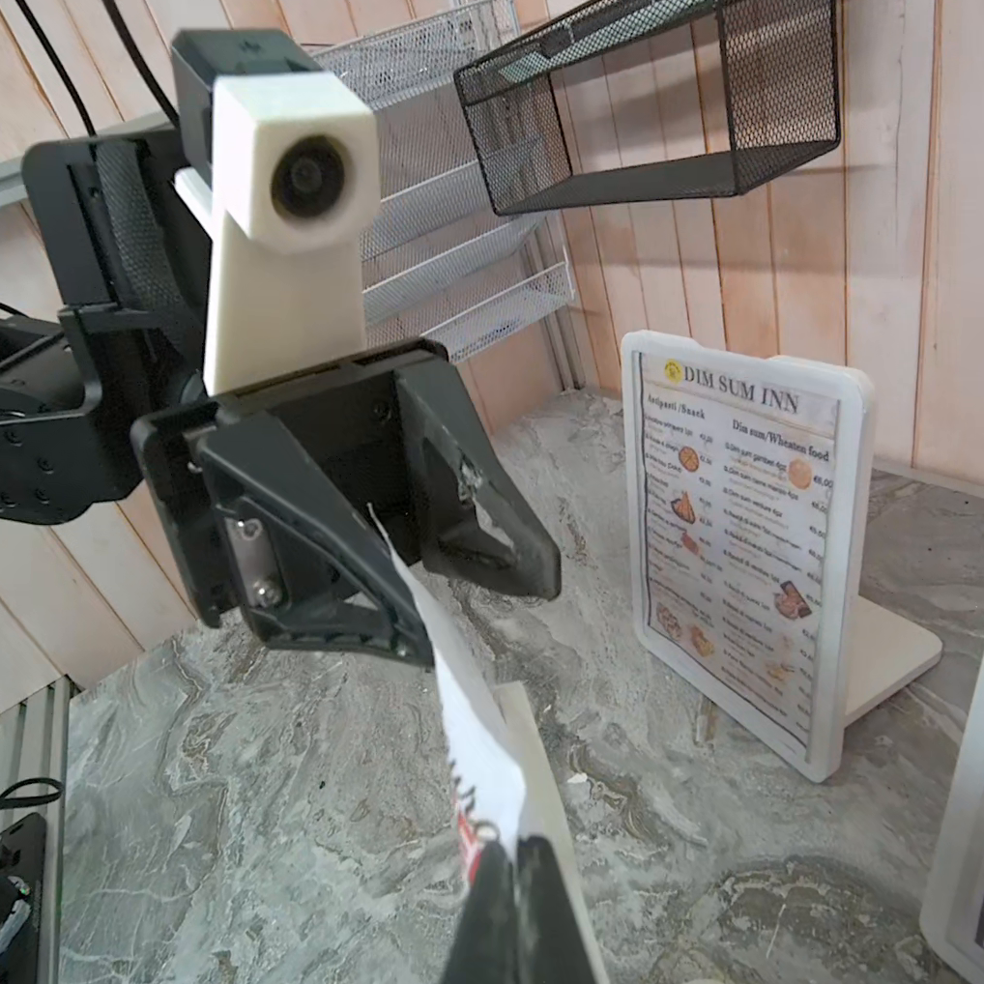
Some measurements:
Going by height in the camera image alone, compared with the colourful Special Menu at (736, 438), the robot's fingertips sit lower.
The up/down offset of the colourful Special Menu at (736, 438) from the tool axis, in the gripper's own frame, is 0.029 metres down.
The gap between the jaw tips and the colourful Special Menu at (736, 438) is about 0.273 metres.
